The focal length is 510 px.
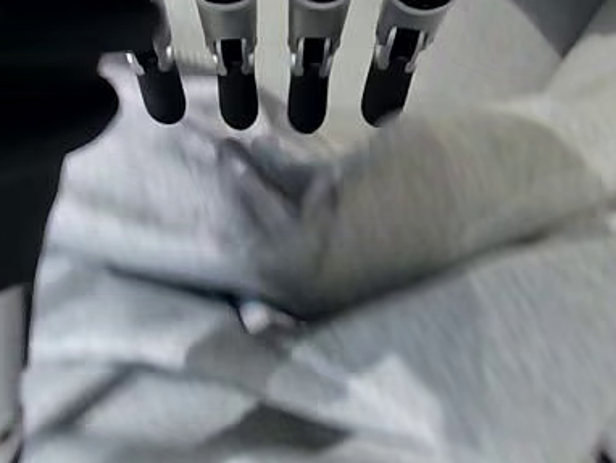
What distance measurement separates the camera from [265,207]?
14.6 cm

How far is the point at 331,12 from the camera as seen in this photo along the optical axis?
140 mm

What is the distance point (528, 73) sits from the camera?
46.1 centimetres

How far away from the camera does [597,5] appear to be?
0.468 meters

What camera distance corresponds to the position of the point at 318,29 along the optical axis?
146mm

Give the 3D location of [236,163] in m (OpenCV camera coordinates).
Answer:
(-0.023, -0.022, 0.160)

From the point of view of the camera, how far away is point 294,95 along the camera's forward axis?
0.176 metres

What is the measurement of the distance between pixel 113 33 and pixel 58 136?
1.3 cm

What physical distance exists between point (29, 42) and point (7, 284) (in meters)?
0.028

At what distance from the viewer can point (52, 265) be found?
0.473ft

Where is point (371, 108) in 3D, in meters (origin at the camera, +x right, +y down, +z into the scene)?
(0.021, -0.041, 0.170)

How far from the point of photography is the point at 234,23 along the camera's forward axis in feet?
0.453

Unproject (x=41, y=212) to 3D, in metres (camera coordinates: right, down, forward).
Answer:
(-0.031, -0.002, 0.057)

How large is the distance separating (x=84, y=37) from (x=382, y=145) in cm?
10.1

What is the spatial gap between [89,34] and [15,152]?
14mm

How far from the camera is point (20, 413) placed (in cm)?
6.9
